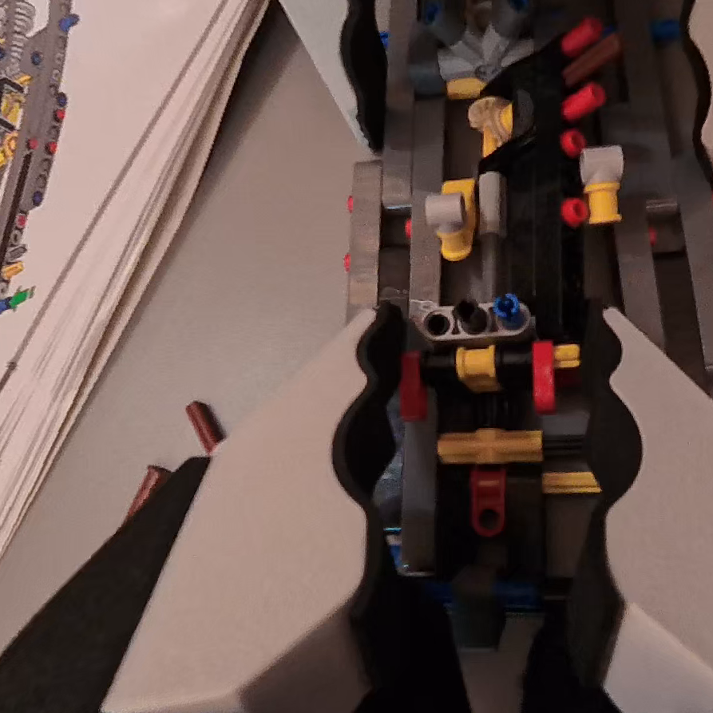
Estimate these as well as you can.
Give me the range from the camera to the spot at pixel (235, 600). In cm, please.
7.6 cm
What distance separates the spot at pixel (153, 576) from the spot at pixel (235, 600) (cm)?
1.1 cm
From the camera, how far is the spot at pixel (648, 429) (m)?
0.090 m
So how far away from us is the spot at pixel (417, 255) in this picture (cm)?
15.9 cm
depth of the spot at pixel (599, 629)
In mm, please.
66 mm
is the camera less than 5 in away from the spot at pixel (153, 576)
yes
